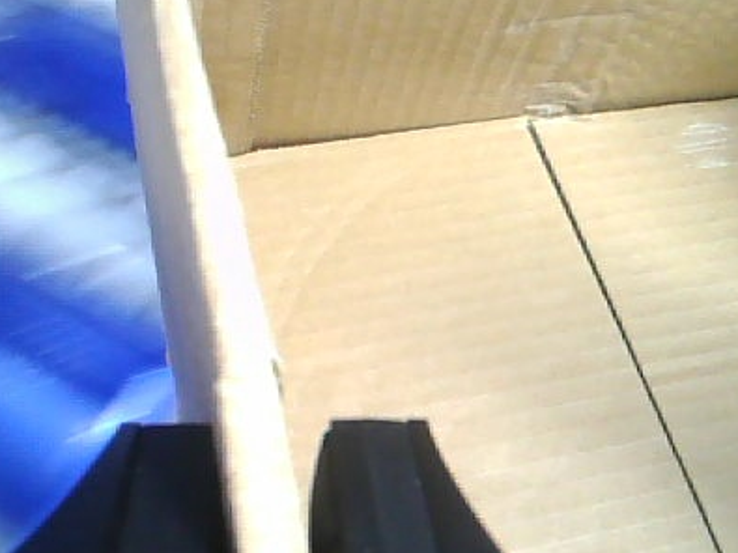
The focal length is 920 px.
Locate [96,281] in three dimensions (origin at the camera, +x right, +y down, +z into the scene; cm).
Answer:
(-9.8, 0.2, 32.6)

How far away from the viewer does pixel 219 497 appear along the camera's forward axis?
3.59 inches

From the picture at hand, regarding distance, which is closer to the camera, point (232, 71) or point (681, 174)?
point (232, 71)

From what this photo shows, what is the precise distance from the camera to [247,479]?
0.291ft

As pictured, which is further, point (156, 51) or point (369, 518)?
point (156, 51)

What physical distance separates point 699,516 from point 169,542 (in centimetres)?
26.2

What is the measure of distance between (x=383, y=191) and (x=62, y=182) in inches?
4.89

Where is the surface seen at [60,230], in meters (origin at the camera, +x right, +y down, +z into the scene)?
(-0.117, -0.017, 0.342)

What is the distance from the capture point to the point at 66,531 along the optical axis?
0.273 feet

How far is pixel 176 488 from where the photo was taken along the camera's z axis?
9.1 centimetres

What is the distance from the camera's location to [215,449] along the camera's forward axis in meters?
0.096

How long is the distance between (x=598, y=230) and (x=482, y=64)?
0.076 meters

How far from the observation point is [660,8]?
1.112 ft

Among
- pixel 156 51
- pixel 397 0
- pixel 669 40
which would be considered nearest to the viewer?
pixel 156 51

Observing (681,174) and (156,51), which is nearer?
(156,51)

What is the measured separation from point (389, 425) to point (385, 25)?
23.0cm

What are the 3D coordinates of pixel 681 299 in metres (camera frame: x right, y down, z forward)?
(0.109, 0.008, 0.347)

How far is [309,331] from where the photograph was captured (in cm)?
31.8

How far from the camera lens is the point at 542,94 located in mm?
367

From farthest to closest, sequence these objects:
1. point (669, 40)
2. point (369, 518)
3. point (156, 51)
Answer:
point (669, 40) → point (156, 51) → point (369, 518)

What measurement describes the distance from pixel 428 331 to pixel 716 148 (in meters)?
0.147

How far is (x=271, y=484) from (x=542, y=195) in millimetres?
287

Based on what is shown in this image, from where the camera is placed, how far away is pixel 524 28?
33.0 cm
